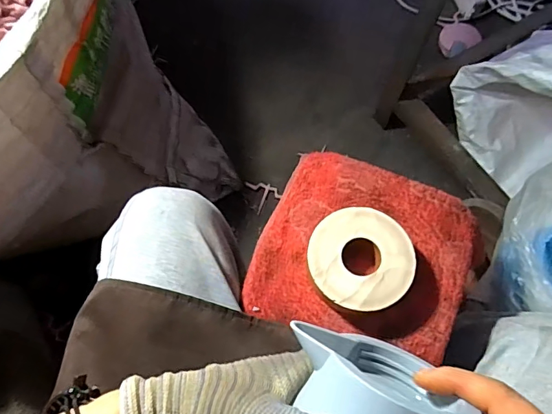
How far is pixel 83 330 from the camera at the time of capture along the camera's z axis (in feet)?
1.265

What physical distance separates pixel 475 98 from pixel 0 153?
0.775 metres

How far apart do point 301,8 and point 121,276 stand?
0.859 metres

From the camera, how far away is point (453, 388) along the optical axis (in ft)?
0.815

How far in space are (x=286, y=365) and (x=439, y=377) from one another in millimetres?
88

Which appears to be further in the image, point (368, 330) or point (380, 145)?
point (380, 145)

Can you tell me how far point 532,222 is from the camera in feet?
1.767

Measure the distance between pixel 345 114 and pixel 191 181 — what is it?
1.218 ft

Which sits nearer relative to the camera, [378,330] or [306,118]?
[378,330]

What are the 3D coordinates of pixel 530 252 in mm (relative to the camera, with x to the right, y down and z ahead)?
(282, 51, 509)

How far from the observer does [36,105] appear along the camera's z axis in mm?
485

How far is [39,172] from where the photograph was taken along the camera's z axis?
541 millimetres

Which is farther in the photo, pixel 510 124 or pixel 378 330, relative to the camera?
pixel 510 124

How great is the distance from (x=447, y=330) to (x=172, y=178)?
0.573 meters

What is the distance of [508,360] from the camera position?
407mm

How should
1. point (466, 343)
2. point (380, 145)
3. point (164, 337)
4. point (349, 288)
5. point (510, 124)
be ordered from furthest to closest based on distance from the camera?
point (380, 145) > point (510, 124) > point (466, 343) > point (349, 288) > point (164, 337)

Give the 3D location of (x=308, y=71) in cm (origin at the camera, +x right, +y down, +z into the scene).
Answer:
(7.0, -29.6, 97.3)

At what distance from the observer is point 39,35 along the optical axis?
443 millimetres

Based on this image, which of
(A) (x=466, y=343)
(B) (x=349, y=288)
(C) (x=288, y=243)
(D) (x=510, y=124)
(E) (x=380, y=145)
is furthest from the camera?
(E) (x=380, y=145)

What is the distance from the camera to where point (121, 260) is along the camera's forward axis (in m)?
0.408

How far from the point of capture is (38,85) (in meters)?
0.473

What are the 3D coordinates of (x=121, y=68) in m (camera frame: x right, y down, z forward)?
(-0.243, -0.219, 0.687)

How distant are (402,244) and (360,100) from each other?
618 millimetres
